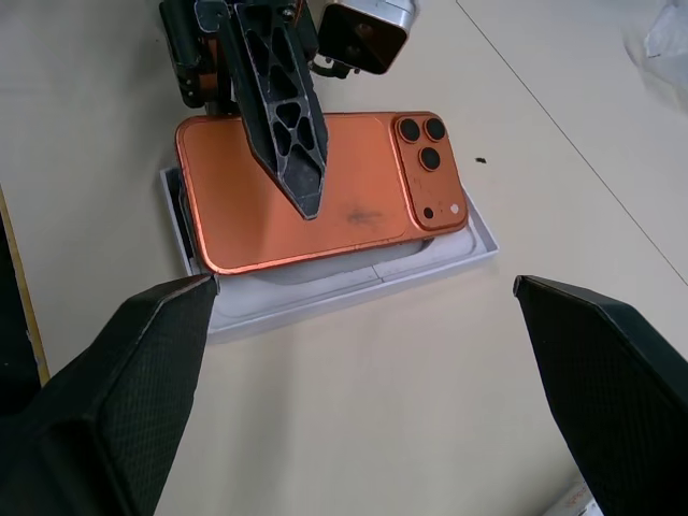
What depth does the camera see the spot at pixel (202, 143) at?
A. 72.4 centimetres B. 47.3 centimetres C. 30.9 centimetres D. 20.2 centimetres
D.
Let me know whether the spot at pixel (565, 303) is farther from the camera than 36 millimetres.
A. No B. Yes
B.
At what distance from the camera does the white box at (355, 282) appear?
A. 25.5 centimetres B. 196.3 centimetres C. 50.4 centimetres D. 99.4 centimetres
A.
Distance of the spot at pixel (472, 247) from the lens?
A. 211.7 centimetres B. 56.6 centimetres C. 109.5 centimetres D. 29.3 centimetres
D.
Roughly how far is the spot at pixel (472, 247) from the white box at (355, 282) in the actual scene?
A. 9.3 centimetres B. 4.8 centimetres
A.
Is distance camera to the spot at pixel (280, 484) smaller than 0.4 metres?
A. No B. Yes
B.
